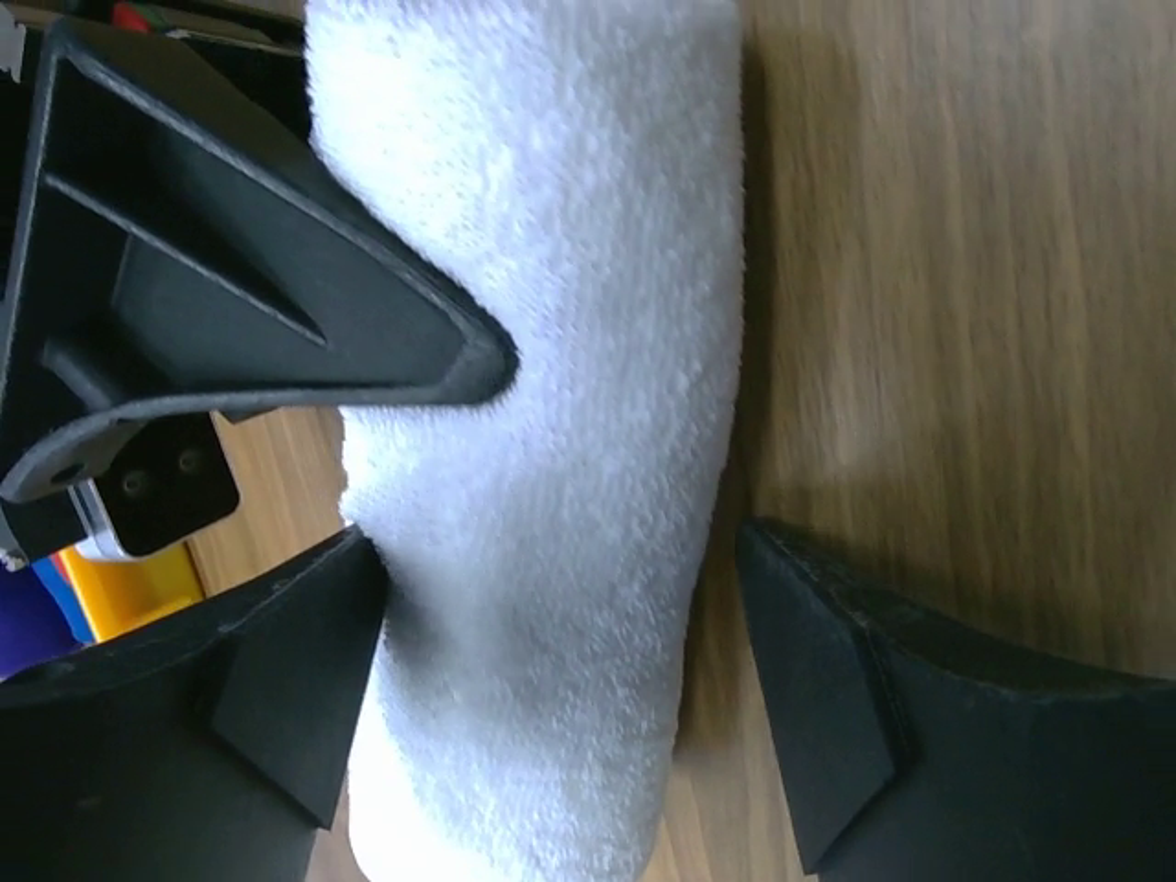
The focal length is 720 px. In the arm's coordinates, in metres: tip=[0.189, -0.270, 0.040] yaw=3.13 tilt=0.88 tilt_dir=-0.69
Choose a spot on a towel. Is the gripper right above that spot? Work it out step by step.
Towel: pixel (554, 368)
Where the gripper would land: (565, 529)
Gap right in the image ≈ 0.016 m
Gap up in the image ≈ 0.040 m
Image right, in the arm's axes = (cos(yaw), sin(yaw)) = (cos(3.13), sin(3.13)) = (-1.000, 0.012)
Image up, in the arm's axes = (-sin(yaw), cos(yaw)) = (-0.012, -1.000)
Move = gap right * image right + gap up * image up = 0.016 * (-1.000, 0.012) + 0.040 * (-0.012, -1.000) = (-0.016, -0.040) m
New position = tip + move = (0.189, -0.270) + (-0.016, -0.040) = (0.173, -0.310) m
Length of the move = sqrt((-0.016)^2 + (-0.040)^2) = 0.043 m
Lined up (within 0.02 m)? 0.043 >= 0.02, so no
